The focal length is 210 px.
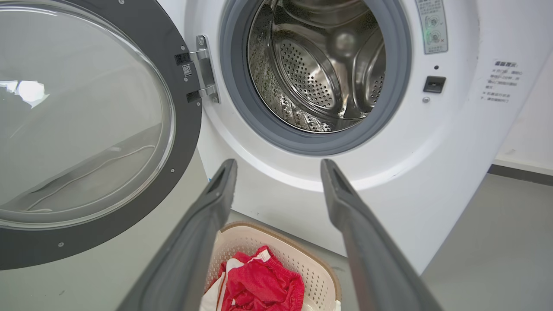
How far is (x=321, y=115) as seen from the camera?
788 mm

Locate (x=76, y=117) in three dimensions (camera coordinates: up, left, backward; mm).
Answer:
(57, 316, -332)

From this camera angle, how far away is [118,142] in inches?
15.13

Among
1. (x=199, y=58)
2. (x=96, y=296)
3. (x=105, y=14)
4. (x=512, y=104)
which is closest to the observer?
(x=512, y=104)

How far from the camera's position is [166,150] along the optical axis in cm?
43.9

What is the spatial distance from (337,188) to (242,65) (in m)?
0.44

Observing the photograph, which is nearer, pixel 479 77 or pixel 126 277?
pixel 479 77

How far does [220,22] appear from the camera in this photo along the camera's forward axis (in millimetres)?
395

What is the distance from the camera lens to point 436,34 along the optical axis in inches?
10.14

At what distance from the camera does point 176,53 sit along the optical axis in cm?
39.9

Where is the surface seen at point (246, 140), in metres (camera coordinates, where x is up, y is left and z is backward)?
(0.032, 0.069, -0.524)

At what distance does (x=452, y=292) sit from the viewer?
492mm

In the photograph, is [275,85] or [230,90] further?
[275,85]

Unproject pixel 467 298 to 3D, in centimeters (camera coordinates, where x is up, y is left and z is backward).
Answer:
(-34.6, -45.9, -47.8)

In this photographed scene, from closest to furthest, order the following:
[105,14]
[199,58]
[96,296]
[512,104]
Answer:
[512,104], [105,14], [199,58], [96,296]

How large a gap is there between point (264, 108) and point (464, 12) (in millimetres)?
381

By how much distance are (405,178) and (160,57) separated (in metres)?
0.48

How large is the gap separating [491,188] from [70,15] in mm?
1217

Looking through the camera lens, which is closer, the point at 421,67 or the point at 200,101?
the point at 421,67

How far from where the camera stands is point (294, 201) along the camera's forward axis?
1.740 ft

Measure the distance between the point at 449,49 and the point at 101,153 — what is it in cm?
55.1

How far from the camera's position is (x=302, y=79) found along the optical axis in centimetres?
77.2

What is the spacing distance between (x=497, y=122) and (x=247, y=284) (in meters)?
0.49
